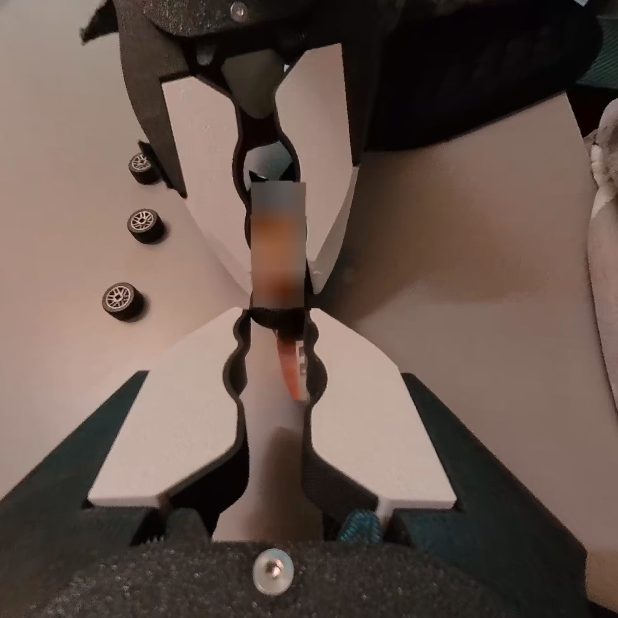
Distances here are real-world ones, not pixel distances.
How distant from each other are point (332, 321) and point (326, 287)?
0.079 meters

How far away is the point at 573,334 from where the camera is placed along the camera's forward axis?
0.179 metres

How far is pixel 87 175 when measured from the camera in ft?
0.807

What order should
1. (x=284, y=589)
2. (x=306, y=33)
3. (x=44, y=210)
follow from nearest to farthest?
(x=284, y=589)
(x=306, y=33)
(x=44, y=210)

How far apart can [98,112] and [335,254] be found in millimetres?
259

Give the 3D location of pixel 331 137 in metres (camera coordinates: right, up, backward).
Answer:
(0.008, 0.065, -0.139)

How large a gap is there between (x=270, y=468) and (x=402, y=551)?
4.53 inches

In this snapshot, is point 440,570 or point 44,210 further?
point 44,210

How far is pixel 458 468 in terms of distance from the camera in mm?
69

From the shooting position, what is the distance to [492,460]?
7.2 centimetres

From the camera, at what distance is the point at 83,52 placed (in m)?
0.319

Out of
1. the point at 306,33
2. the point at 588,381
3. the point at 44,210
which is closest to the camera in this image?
the point at 306,33

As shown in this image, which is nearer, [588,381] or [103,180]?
[588,381]

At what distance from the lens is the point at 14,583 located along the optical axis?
4.3cm

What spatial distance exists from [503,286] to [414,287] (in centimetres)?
4.5

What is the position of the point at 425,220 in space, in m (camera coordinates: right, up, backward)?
(0.068, 0.050, -0.215)

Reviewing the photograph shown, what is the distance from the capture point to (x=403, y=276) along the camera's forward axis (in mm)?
198

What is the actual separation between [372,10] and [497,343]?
149 mm

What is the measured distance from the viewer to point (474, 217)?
214 millimetres

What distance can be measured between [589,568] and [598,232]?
15.5 cm

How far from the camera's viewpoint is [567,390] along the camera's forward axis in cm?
16.7

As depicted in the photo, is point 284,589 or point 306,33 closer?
point 284,589

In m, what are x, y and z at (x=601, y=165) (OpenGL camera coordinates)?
(0.163, 0.079, -0.216)
